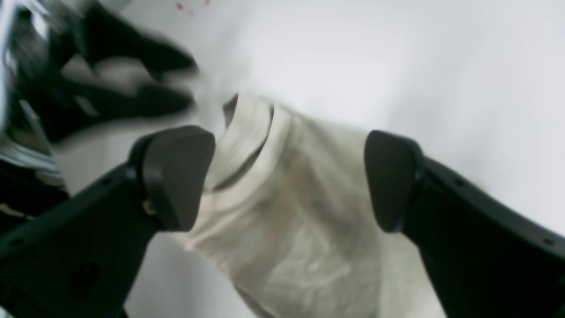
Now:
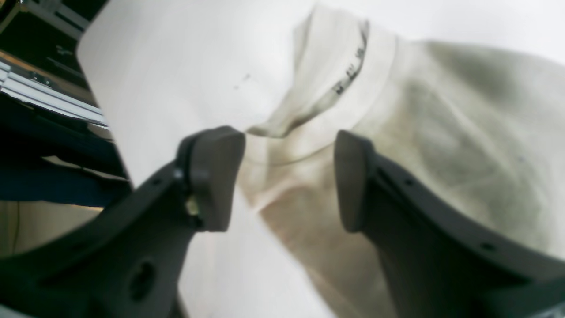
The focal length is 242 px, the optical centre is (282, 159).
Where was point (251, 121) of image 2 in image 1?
hidden
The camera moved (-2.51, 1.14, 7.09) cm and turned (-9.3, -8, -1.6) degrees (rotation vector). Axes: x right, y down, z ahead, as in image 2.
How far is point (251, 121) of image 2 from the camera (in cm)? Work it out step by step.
In image 1: hidden, so can't triangulate
Depth by eye ≈ 24.1 cm
